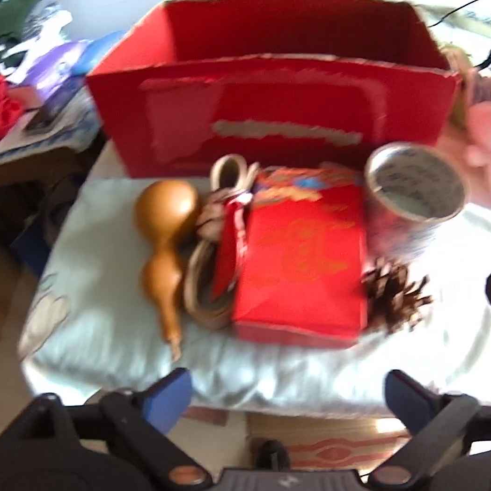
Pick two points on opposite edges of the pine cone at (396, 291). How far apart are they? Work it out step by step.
Actual span ≈ 4.2 cm
Opposite edges: (392, 261), (401, 327)
Span in pixels = sqrt((401 - 392)^2 + (327 - 261)^2) = 67 px
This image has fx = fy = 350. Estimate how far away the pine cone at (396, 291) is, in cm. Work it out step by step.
Distance = focal length * actual span / span in pixels = 350 * 4.2 / 67 = 21.9 cm
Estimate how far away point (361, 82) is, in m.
0.21
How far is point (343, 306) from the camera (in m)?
0.21
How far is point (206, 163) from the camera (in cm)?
29.7
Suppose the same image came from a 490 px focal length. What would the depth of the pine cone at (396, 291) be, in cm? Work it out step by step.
Distance = focal length * actual span / span in pixels = 490 * 4.2 / 67 = 30.7 cm
